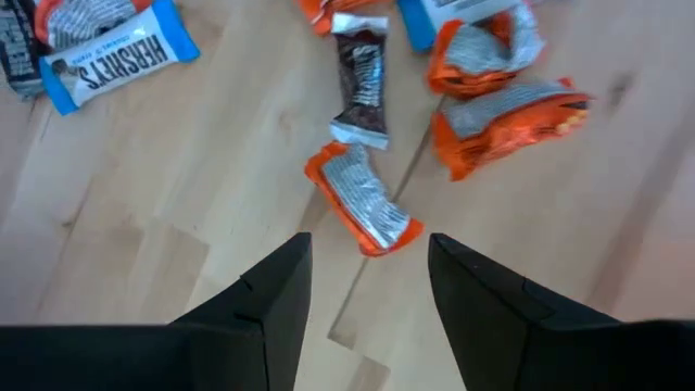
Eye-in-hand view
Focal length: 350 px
Input: Checking: how far is the surface at (42,225) from my camera right now? Round it.
Output: About 23 cm.
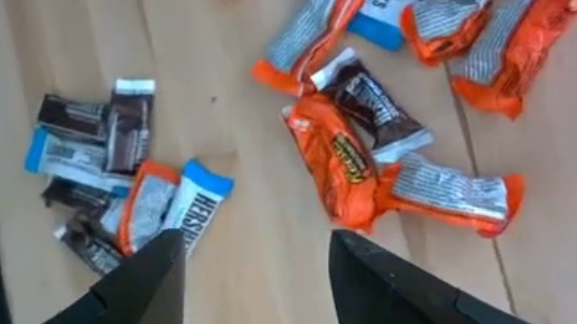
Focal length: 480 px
Input: Checking: how far is the surface at (217,15) from my camera right now? Round it.
Output: About 32 cm.
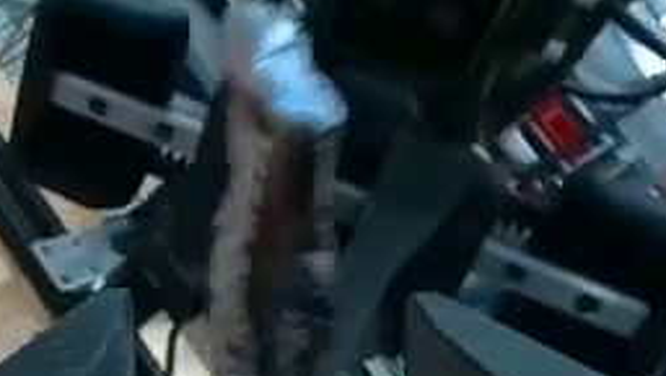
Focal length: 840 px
Input: Checking: how far is the surface at (408,237) from my camera right now? Round it.
Output: About 20 cm.
